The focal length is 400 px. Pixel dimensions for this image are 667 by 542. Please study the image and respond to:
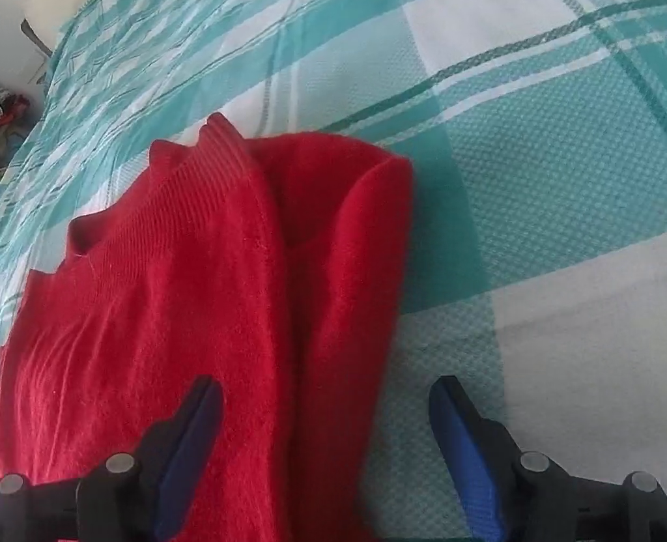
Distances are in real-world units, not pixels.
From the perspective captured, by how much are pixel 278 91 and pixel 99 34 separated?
1.329 metres

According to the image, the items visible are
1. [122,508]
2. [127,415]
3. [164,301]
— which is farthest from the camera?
[164,301]

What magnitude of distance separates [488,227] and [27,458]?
30.0 cm

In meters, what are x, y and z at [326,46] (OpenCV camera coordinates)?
(-0.003, -0.134, 0.214)

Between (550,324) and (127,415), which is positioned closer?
(550,324)

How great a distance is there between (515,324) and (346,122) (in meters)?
0.116

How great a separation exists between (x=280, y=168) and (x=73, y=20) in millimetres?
1655

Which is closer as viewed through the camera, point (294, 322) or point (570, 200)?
point (570, 200)

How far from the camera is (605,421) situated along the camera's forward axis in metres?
0.081

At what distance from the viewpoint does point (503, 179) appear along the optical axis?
121mm

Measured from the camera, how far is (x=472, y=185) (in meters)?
0.128

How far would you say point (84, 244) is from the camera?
0.891ft

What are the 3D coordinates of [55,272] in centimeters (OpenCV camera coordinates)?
(-24.5, 0.0, 29.3)

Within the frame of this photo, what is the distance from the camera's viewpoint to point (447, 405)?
0.095 metres

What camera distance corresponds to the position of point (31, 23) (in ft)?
3.879

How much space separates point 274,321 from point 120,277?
14.3 cm

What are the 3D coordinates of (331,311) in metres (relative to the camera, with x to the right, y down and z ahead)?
(-0.001, 0.012, 0.116)

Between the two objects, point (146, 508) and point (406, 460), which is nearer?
point (146, 508)

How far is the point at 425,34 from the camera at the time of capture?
0.169 metres

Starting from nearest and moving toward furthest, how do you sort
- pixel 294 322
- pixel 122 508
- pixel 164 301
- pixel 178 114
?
pixel 122 508, pixel 294 322, pixel 164 301, pixel 178 114

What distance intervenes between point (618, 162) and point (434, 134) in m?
0.070

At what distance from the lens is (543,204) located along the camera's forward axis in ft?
0.363

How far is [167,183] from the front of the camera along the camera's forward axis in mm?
207
